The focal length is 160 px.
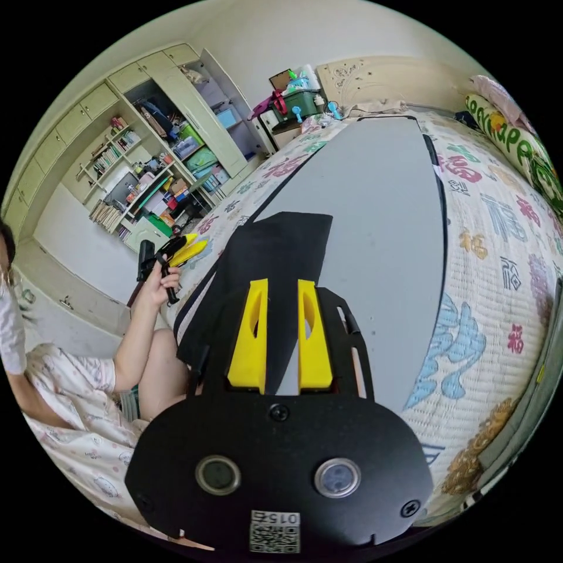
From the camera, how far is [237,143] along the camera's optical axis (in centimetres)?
280.8

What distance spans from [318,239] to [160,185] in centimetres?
326.2

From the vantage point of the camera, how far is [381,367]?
21.2 cm

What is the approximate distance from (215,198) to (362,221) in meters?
3.282

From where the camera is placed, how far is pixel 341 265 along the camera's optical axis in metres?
0.342

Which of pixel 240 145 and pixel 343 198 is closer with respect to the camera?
pixel 343 198

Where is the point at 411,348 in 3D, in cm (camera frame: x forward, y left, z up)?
(20.0, -21.5, -10.2)

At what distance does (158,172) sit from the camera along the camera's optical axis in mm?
2071

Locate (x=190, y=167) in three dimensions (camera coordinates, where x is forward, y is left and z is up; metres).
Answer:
(2.363, 1.611, 2.180)

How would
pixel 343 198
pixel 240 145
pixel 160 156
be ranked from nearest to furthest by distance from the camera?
1. pixel 343 198
2. pixel 160 156
3. pixel 240 145

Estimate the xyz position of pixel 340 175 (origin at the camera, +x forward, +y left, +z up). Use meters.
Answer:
(0.536, -0.247, 0.428)

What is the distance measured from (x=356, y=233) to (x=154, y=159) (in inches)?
145.38

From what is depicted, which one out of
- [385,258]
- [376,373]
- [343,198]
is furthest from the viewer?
[343,198]

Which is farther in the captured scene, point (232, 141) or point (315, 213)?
point (232, 141)

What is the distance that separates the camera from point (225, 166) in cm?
269.9

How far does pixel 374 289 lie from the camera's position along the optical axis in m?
0.281

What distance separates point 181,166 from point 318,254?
323.8 centimetres

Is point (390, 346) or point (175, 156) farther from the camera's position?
point (175, 156)

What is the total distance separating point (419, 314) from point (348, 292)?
0.141 m

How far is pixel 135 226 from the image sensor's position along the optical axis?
6.909 feet

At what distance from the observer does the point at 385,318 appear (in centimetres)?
24.7

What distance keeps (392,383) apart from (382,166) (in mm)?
700

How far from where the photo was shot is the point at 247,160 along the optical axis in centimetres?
302.6
